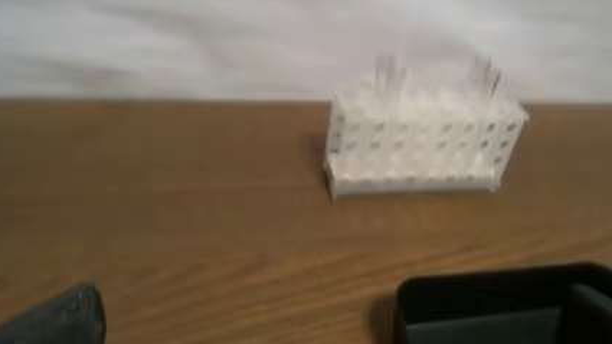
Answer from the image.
- I need the depth offset of the spot at pixel (539,61) relative to the rack at pixel (422,146), please. Roughly is fine. Answer in a sentence.
- It's 19 cm deeper.
- What is the true 3D distance from the spot at pixel (565,200) to the rack at pixel (422,146)? Roughly is fine. Tell me briefly.
- About 19 cm, straight-line.
- Q: distance between the spot at pixel (539,61) and the spot at pixel (320,209)? Roughly is fine. Tell me briefly.
- Around 41 cm, point to point.
- Which is at a greater distance from the camera, the spot at pixel (357,66) or the spot at pixel (320,209)? Answer in a sentence.
- The spot at pixel (357,66) lies farther out.
- I want to know how far the spot at pixel (565,200) is from the camera. Roughly is fine. Tell me briefly.
- Maybe 49 cm.
- Judging by depth only, is the spot at pixel (126,42) nearer to the viewer than the spot at pixel (66,310)? True or false?
- false
- What is the distance between the camera and the spot at pixel (108,117)? Roughly is fine. Tell me briefly.
- 54 cm from the camera.
- How far is the spot at pixel (66,310) to the spot at pixel (108,117)? Roughly is fine. Answer in a sentence.
- They're about 49 cm apart.
